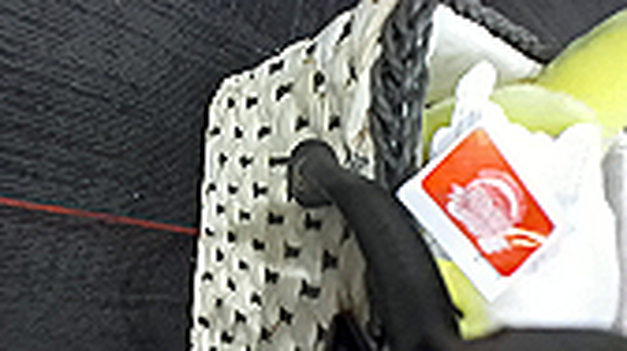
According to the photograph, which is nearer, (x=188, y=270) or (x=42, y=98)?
(x=42, y=98)

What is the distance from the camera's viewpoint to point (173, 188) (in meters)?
0.283

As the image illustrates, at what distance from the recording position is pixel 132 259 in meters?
0.270

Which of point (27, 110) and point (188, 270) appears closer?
point (27, 110)

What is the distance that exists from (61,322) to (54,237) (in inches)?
2.56

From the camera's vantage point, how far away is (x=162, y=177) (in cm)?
27.8

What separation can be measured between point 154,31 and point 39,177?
5.43 inches

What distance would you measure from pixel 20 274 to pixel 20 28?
167mm

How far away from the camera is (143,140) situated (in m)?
0.268

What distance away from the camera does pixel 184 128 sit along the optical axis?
0.284 meters

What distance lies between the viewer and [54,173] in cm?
23.7

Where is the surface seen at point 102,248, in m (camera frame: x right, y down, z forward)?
(-0.159, 0.049, 0.257)

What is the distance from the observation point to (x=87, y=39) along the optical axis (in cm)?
24.1

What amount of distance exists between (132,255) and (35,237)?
6.5 centimetres

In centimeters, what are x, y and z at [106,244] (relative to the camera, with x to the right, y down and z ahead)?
(-15.7, 4.6, 25.8)

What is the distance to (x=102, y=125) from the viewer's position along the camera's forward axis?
0.251 metres
